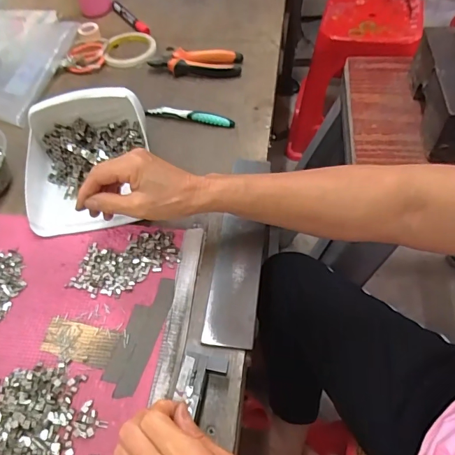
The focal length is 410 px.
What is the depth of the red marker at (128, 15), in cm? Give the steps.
Edge pixels: (111, 2), (150, 34)
True size across the view ≈ 9.7 cm
Size in pixels = sqrt((150 - 111)^2 + (34 - 2)^2) = 50 px
Depth = focal length * true size / size in pixels = 410 * 9.7 / 50 = 79.5 cm
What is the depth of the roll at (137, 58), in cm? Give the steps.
Edge pixels: (105, 50), (156, 50)
True size across the view ≈ 9.2 cm
Size in pixels = 156 - 105 = 51 px
Depth = focal length * true size / size in pixels = 410 * 9.2 / 51 = 74.0 cm
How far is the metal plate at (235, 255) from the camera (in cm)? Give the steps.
Edge pixels: (252, 160), (226, 347)
True size across the view ≈ 21.3 cm
Size in pixels = sqrt((252 - 226)^2 + (347 - 160)^2) = 189 px
Depth = focal length * true size / size in pixels = 410 * 21.3 / 189 = 46.2 cm
